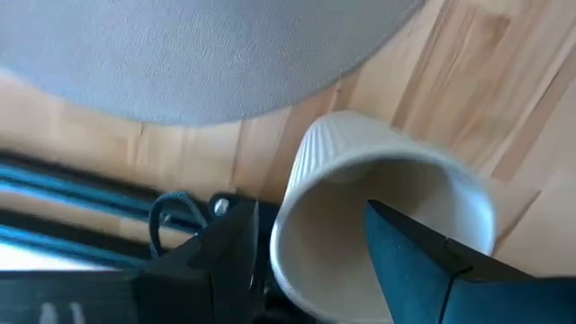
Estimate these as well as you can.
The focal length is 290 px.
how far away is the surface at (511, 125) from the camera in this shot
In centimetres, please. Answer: 19.7
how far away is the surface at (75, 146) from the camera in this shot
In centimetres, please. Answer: 21.2
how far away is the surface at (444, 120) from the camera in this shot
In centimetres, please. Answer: 19.7
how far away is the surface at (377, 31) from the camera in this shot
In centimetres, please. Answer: 17.7
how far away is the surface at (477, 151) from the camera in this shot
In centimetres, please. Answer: 20.5
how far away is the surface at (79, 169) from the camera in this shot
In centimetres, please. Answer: 21.8
